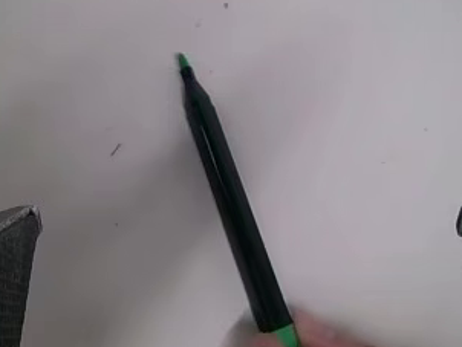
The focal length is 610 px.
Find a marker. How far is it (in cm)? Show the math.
Pixel: (224, 199)
Opposite edges: (177, 56), (283, 346)
Apparent size = √((283 − 177)² + (346 − 56)²) = 309 px
Real size ≈ 10.2 cm
Distance from the camera = focal length × real size ÷ apparent size = 610 × 10.2 ÷ 309 = 20.1 cm
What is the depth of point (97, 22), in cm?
20.2
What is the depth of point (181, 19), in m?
0.214
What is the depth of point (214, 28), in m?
0.217
